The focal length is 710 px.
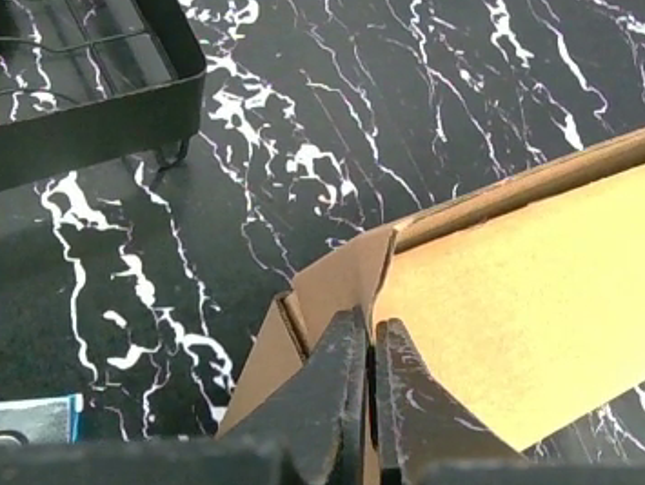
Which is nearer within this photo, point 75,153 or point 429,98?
point 75,153

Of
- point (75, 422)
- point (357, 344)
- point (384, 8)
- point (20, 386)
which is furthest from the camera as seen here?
point (384, 8)

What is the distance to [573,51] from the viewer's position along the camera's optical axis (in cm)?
51.1

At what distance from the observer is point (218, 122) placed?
1.342ft

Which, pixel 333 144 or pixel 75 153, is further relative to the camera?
pixel 333 144

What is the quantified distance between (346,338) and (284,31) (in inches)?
14.19

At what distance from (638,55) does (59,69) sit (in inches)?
16.22

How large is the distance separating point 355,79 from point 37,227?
0.207m

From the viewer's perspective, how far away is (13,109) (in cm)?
38.3

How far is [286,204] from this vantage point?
397 mm

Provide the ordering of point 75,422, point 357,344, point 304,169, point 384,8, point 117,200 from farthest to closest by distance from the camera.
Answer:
point 384,8, point 304,169, point 117,200, point 75,422, point 357,344

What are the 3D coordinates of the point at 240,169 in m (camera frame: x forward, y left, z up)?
(0.400, 0.045, 0.040)

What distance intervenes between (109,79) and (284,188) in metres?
0.107

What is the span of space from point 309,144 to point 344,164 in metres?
0.023

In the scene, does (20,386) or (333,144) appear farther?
(333,144)

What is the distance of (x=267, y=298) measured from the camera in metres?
0.371

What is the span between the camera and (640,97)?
0.509 m

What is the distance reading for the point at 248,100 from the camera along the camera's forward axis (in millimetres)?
421

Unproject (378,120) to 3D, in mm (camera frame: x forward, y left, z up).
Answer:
(438, -35, 75)

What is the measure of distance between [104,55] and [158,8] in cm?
5.7

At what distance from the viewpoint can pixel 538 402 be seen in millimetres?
180

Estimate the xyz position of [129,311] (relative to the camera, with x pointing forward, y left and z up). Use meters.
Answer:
(0.351, 0.092, -0.033)

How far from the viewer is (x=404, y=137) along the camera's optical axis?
1.433 feet
